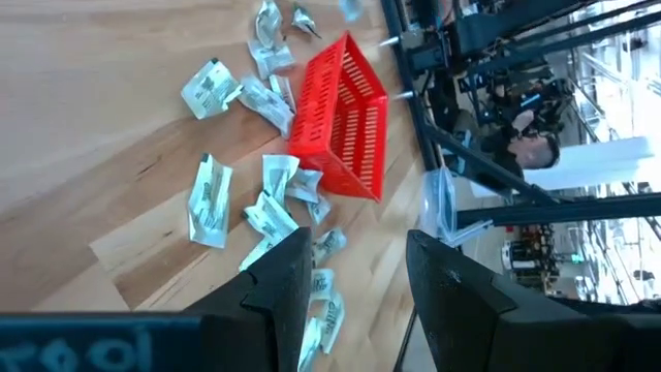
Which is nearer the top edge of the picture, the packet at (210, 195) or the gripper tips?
the packet at (210, 195)
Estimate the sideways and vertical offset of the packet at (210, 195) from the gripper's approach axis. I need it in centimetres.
left by 9.7 cm, then down by 3.0 cm
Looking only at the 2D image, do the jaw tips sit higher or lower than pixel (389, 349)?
higher
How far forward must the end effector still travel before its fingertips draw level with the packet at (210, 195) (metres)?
0.123 m
